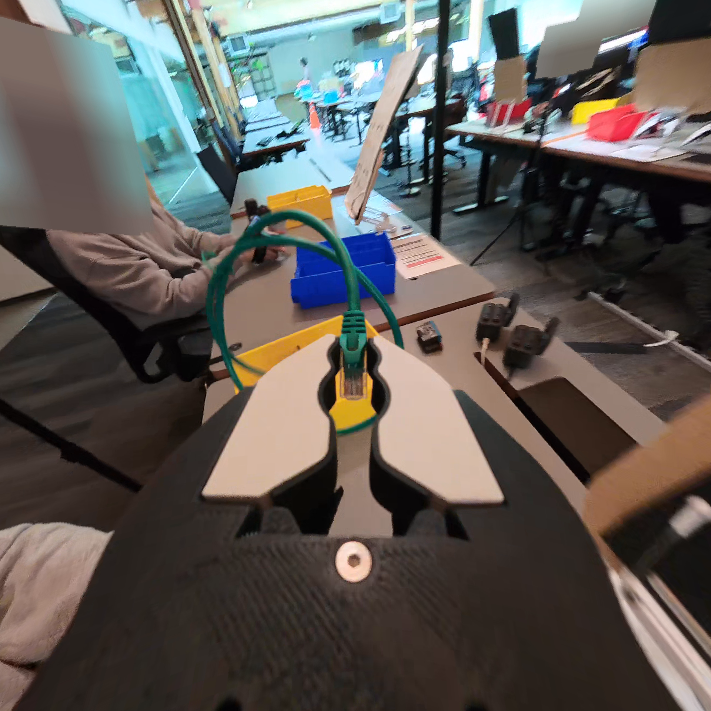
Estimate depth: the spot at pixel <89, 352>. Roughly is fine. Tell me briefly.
Estimated at 225 centimeters.
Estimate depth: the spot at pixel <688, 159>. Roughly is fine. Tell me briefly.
Estimated at 121 centimeters.
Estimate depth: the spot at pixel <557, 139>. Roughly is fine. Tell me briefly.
Estimated at 172 centimeters.
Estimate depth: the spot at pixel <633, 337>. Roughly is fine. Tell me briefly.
Estimated at 150 centimeters.
